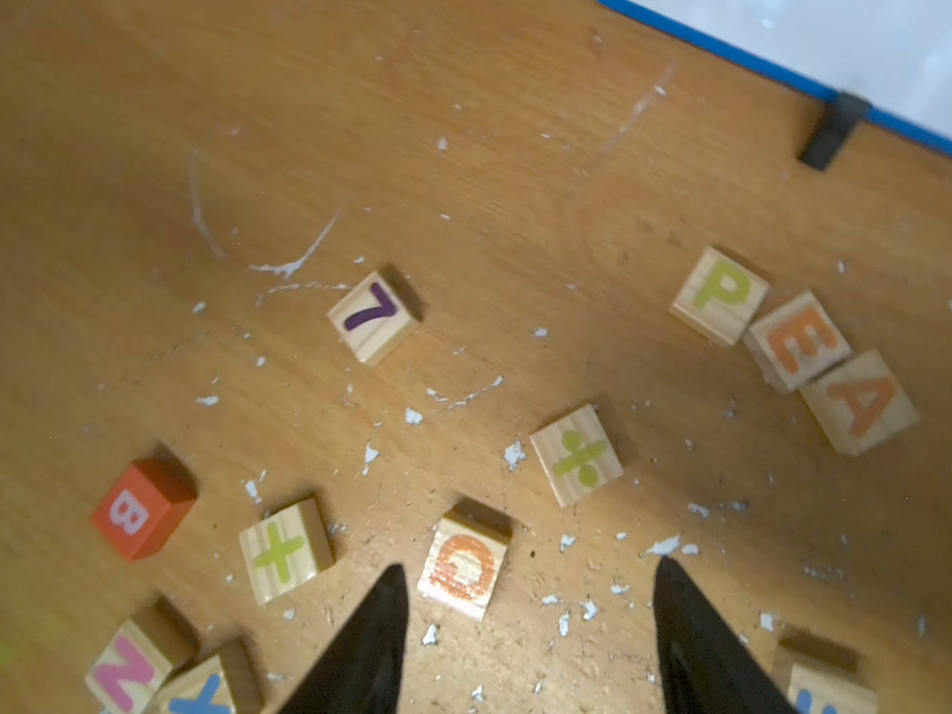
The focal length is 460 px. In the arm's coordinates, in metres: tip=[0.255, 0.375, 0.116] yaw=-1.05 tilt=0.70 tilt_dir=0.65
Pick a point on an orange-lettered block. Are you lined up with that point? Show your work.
Orange-lettered block: at (463, 575)
Going straight down, the gripper lands at: (542, 514)
Gap right in the image ≈ -0.032 m
Gap up in the image ≈ -0.021 m
Image right, in the arm's axes = (cos(yaw), sin(yaw)) = (cos(-1.05), sin(-1.05)) = (0.498, -0.867)
Image up, in the arm's axes = (-sin(yaw), cos(yaw)) = (0.867, 0.498)
Move = gap right * image right + gap up * image up = -0.032 * (0.498, -0.867) + (-0.021) * (0.867, 0.498) = (-0.034, 0.017) m
New position = tip + move = (0.255, 0.375) + (-0.034, 0.017) = (0.221, 0.392) m
Distance to move = sqrt((-0.034)^2 + 0.017^2) = 0.038 m
Lined up (within 0.02 m)? 0.038 >= 0.02, so no
